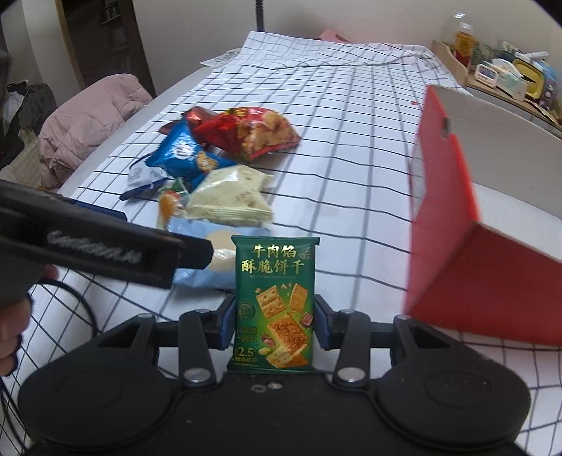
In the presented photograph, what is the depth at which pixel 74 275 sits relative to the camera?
0.22m

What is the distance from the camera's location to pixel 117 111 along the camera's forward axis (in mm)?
808

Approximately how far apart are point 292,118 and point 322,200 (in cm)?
19.5

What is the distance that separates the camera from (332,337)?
3.81 inches

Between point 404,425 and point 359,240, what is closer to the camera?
point 404,425

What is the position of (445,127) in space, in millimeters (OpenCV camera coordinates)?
(130, -86, 156)

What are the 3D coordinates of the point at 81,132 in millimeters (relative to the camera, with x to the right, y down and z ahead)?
(-727, -400, 716)

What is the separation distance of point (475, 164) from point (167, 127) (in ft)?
1.31

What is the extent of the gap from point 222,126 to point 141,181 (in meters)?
0.11

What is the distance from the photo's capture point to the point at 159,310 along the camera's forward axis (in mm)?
196

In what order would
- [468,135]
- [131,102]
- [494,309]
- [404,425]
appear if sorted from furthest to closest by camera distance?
[131,102]
[468,135]
[494,309]
[404,425]

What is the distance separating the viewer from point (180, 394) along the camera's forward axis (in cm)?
4.9

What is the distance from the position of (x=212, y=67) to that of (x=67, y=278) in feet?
2.37

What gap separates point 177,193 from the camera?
8.93 inches

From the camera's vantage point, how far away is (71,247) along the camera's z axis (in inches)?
2.74

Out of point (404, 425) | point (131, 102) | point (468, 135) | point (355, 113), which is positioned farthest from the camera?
point (131, 102)

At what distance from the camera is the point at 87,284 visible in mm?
214

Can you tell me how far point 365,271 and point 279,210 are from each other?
0.332 ft

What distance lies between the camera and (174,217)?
213 mm

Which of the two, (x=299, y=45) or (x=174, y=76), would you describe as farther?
(x=174, y=76)

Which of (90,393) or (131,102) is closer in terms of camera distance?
(90,393)

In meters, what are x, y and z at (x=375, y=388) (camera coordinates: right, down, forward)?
(0.024, 0.036, 0.052)

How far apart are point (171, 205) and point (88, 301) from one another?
0.13 m
